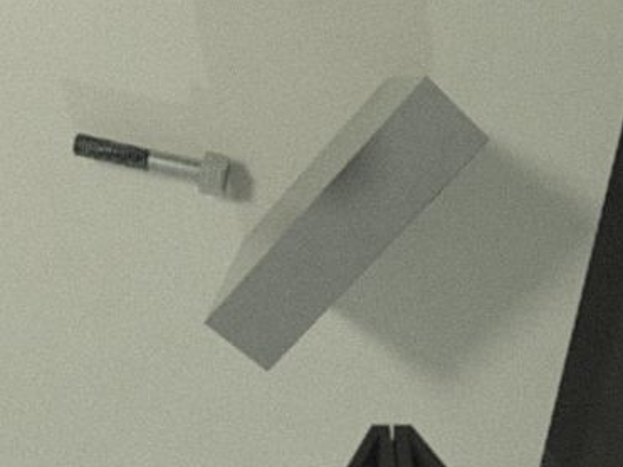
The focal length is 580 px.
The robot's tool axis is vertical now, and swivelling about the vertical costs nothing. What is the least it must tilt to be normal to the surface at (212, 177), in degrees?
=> around 1°
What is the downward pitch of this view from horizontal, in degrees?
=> around 76°
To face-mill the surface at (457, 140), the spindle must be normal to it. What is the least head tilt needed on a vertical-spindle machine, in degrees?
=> around 0°
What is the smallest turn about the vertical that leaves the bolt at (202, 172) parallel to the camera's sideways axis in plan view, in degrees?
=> around 12°
